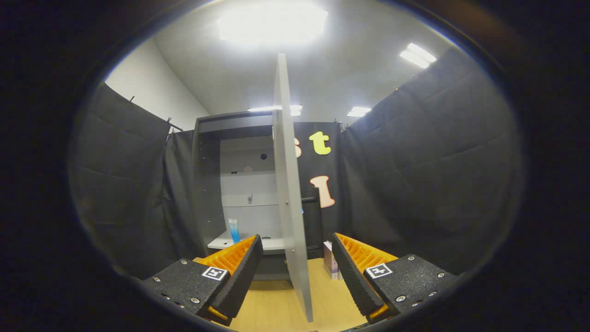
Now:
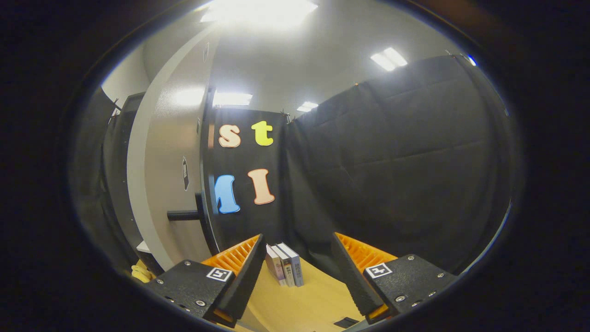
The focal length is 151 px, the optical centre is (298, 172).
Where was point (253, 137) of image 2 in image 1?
[312, 147]
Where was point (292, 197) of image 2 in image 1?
[352, 200]
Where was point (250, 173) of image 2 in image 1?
[312, 180]
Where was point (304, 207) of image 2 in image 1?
[363, 209]
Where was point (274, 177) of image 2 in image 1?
[334, 182]
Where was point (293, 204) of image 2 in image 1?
[353, 207]
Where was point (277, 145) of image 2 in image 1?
[335, 153]
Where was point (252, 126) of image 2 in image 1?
[310, 137]
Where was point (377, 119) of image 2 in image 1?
[420, 122]
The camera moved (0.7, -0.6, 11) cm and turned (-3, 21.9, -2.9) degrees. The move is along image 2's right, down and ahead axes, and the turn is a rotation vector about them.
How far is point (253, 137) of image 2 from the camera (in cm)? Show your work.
Same point in image 1: (312, 147)
Lens distortion: too large to triangulate
Depth ≈ 125.3 cm
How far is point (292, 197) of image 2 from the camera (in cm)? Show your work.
Same point in image 1: (352, 200)
Lens distortion: too large to triangulate
Depth ≈ 123.1 cm
